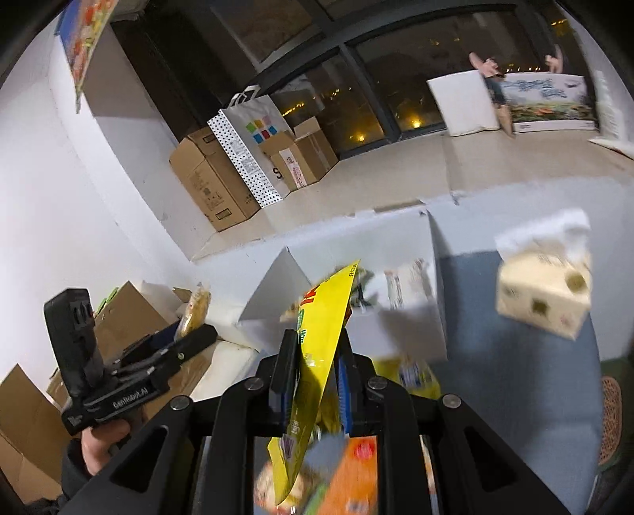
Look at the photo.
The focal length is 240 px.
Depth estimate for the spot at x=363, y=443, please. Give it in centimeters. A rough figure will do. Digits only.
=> 23
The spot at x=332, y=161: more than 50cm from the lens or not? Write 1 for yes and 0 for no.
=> 1
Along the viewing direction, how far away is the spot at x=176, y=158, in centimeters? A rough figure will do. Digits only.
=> 76
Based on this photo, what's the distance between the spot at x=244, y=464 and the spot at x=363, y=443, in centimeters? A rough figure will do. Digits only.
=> 25
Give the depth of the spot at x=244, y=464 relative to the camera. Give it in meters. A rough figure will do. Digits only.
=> 0.04
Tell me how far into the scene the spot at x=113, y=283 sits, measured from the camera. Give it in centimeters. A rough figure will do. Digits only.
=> 105
